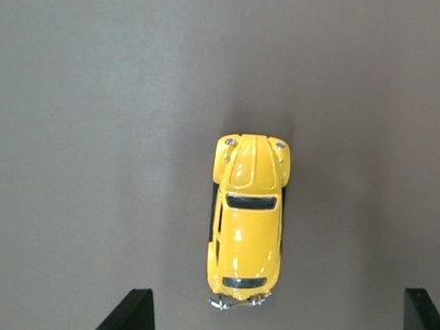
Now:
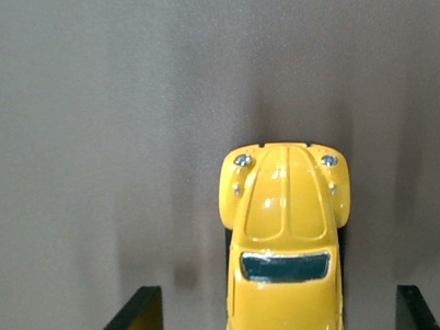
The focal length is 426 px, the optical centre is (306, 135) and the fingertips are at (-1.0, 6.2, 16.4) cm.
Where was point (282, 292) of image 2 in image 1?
[249, 215]
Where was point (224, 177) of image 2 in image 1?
[219, 150]
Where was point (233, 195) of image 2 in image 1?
[224, 161]
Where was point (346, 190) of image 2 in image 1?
[288, 164]
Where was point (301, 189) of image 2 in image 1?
[263, 160]
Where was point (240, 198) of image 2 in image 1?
[227, 163]
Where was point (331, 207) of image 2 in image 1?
[279, 173]
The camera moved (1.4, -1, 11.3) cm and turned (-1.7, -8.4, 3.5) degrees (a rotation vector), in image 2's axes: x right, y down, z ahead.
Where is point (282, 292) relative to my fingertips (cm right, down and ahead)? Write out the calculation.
Match in image 1: (249, 215)
Lens distortion: small
With the camera's turn undone = (249, 215) rotated by (1.7, 8.4, -3.5) degrees = (316, 203)
Parallax in y = 203 - 292 = -89 px
Pixels from centre = 203 - 135 = 68 px
Depth = (focal length * move down - pixels from centre * move ahead) / parallax = (426 * (-1) - 68 * 11.3) / (-89) = (-426 - 768.4) / (-89) = -1194.4 / (-89) = 13.4 cm
Right of the camera = (x - centre x) * depth / focal length = (282 - 306) * 13.4 / 426 = -0.8 cm
Down from the camera = (y - centre y) * depth / focal length = (292 - 135) * 13.4 / 426 = 4.9 cm
From the fingertips = (right, down, depth) - fingertips = (-0.8, 4.9, 13.4) - (-1.0, 6.2, 16.4) = (0.2, -1.3, -3.0) cm
Would the fingertips close on that exact spot? maybe
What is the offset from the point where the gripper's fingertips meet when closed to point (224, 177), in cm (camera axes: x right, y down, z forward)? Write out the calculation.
Match in image 1: (219, 150)
Lens distortion: small
With the camera's turn undone = (219, 150) rotated by (1.7, 8.4, -3.5) degrees = (283, 140)
Parallax in x = 283 - 224 = 59 px
Pixels from centre = 283 - 306 = -23 px
Depth = (focal length * move right - pixels from centre * move ahead) / parallax = (426 * 1.4 - (-23) * 11.3) / 59 = (596.4 - (-259.9)) / 59 = 856.3 / 59 = 14.5 cm
Right of the camera = (x - centre x) * depth / focal length = (224 - 306) * 14.5 / 426 = -2.8 cm
Down from the camera = (y - centre y) * depth / focal length = (177 - 135) * 14.5 / 426 = 1.4 cm
From the fingertips = (right, down, depth) - fingertips = (-2.8, 1.4, 14.5) - (-1.0, 6.2, 16.4) = (-1.8, -4.8, -1.9) cm
Would the fingertips close on that exact spot? no
